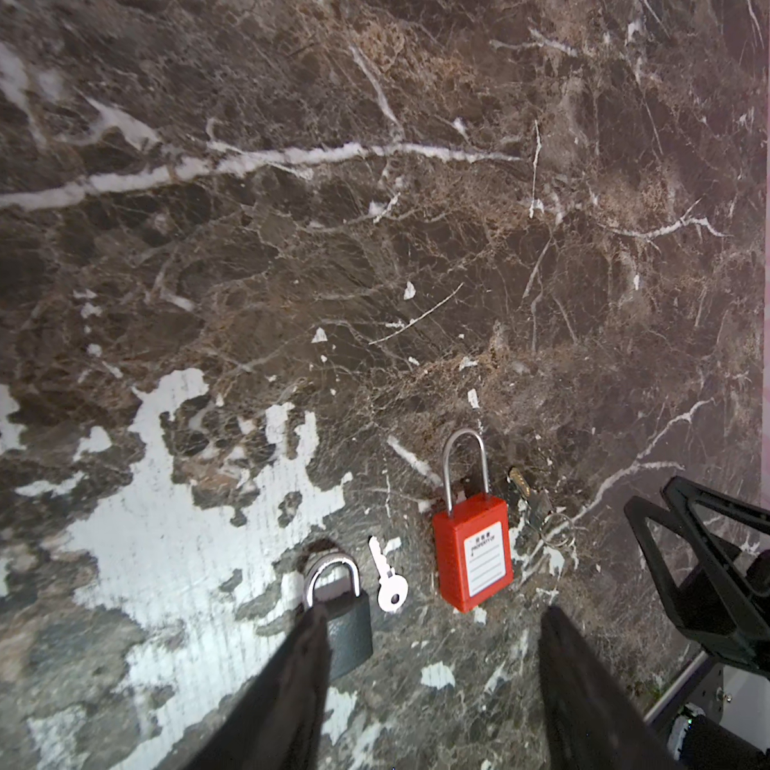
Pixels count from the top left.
If the red padlock at (473,554) had been mistakenly moved to exactly where the small dark padlock at (348,613) is, which way would it need to go back in the image, left or right?

right

From the viewpoint of someone standing in front of the camera but facing away from the lens, on which side, right or left, does the small dark padlock at (348,613) sit relative to the red padlock at (473,554)?

left

